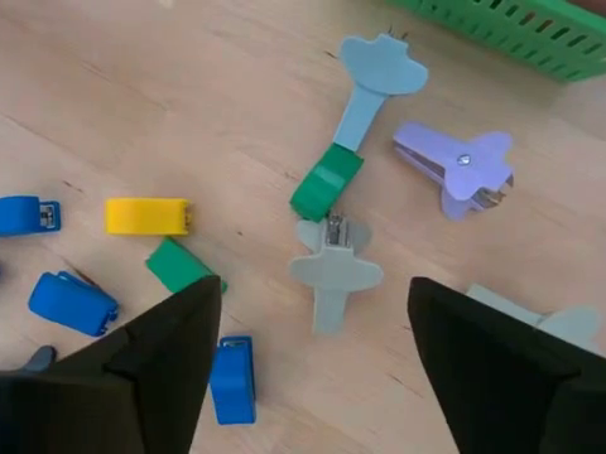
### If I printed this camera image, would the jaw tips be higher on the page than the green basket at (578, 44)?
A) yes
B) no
B

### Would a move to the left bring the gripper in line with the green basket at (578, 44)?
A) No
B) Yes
A

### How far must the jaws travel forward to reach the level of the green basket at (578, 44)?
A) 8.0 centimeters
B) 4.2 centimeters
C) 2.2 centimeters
A

